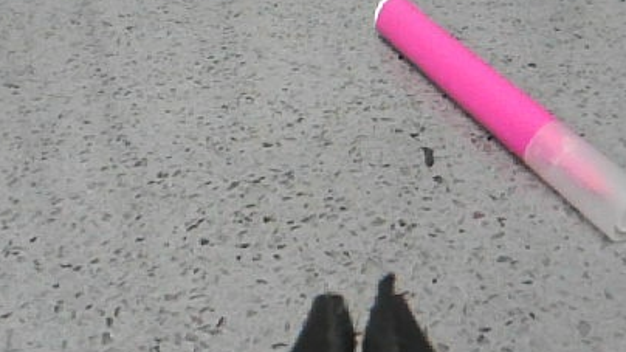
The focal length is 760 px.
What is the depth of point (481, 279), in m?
0.18
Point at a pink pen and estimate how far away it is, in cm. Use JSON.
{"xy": [600, 189], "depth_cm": 19.3}
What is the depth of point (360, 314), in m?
0.10
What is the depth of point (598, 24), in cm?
28.6
